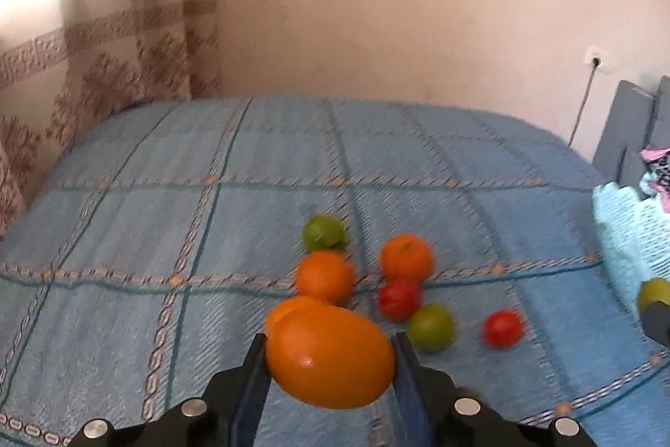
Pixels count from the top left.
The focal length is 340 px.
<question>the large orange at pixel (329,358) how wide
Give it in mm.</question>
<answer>44 millimetres</answer>
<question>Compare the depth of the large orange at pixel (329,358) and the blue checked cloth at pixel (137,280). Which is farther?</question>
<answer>the blue checked cloth</answer>
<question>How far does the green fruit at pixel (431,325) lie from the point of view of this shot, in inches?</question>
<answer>7.7 inches</answer>
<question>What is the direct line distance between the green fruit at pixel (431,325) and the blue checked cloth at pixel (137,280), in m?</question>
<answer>0.206 metres</answer>
